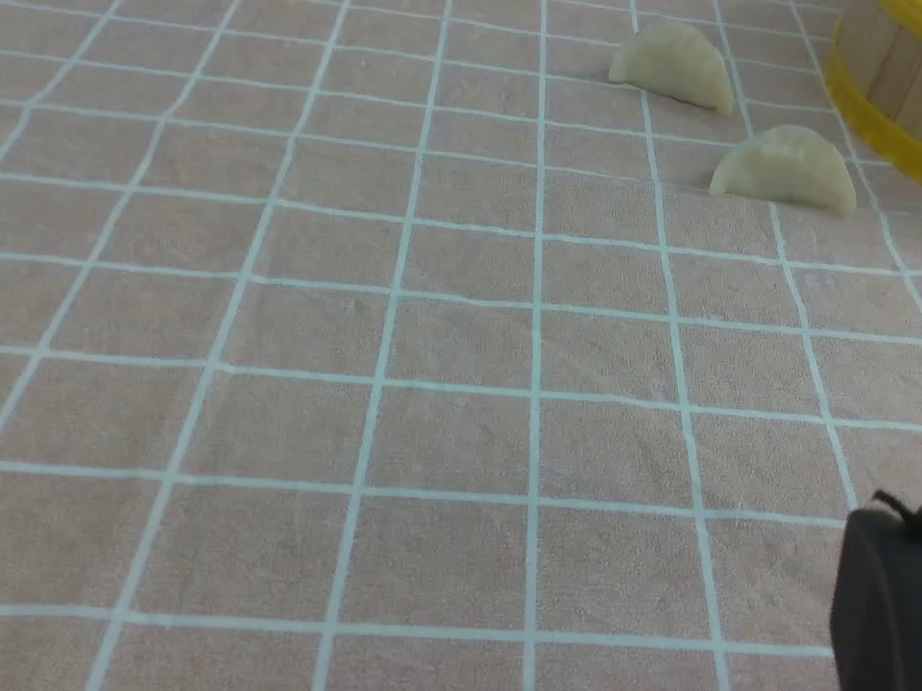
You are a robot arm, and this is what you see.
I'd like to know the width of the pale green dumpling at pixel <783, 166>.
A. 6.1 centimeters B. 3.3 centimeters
B
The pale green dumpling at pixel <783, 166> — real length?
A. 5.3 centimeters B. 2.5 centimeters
A
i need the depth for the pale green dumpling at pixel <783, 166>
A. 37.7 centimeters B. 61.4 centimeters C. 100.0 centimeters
A
